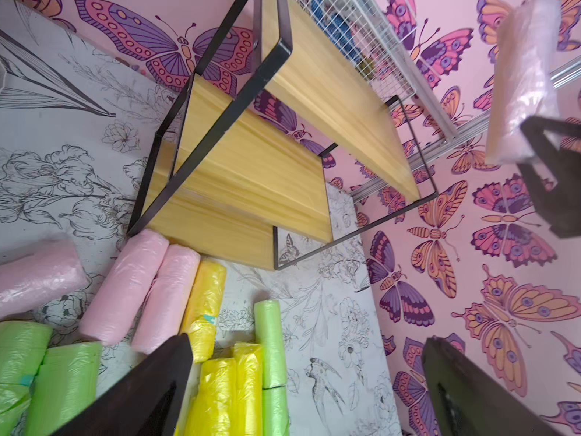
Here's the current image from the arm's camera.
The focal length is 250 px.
[INFO] the yellow roll seen at (199, 326) est. width (m): 0.048
[INFO] measured depth of the yellow roll seen at (199, 326) (m): 0.367
[INFO] the yellow roll seen at (199, 326) distance from the pink roll seen at (108, 318) (m): 0.111
